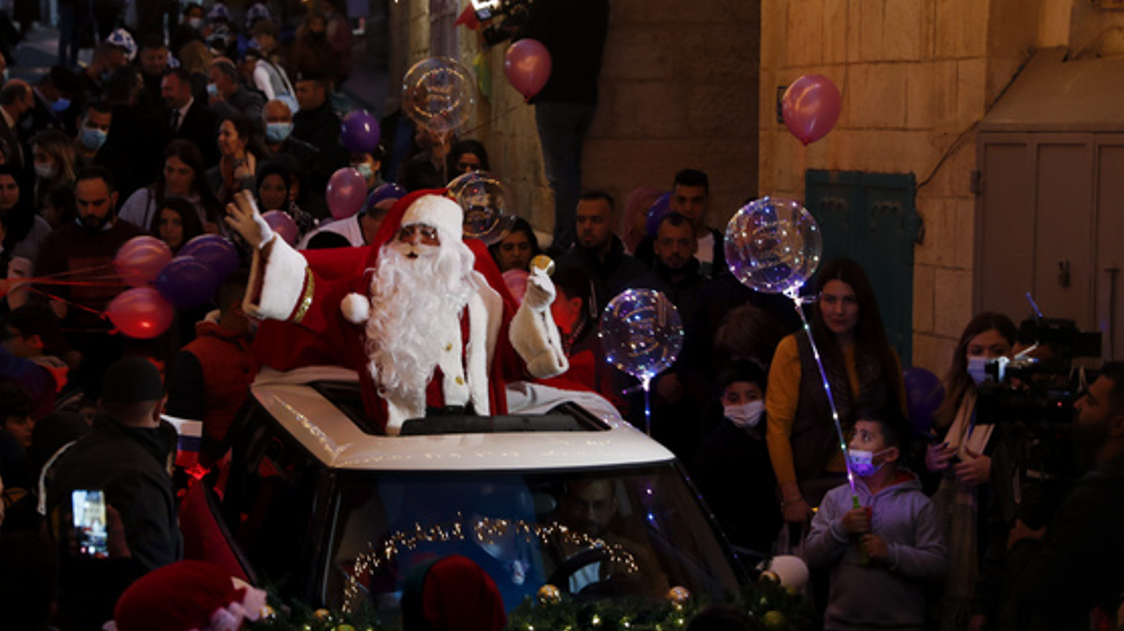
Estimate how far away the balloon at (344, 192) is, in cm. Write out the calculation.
Endpoints: (346, 166), (346, 218)
Real span ~ 33.7 cm
Apparent span = 218 - 166 = 52 px
Focal length ~ 1690 px
Distance = focal length * real span / apparent span = 1690 * 33.7 / 52 = 1095.3 cm
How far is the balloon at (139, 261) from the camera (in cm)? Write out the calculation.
Endpoints: (158, 238), (124, 282)
Real span ~ 29.2 cm
Apparent span = sqrt((158 - 124)**2 + (282 - 238)**2) = 56 px
Distance = focal length * real span / apparent span = 1690 * 29.2 / 56 = 881.2 cm
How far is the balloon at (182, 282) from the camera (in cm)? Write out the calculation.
Endpoints: (154, 282), (218, 282)
Real span ~ 32.1 cm
Apparent span = 218 - 154 = 64 px
Distance = focal length * real span / apparent span = 1690 * 32.1 / 64 = 847.6 cm
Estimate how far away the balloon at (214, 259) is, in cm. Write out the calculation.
Endpoints: (190, 239), (237, 269)
Real span ~ 29.0 cm
Apparent span = sqrt((237 - 190)**2 + (269 - 239)**2) = 56 px
Distance = focal length * real span / apparent span = 1690 * 29.0 / 56 = 875.2 cm
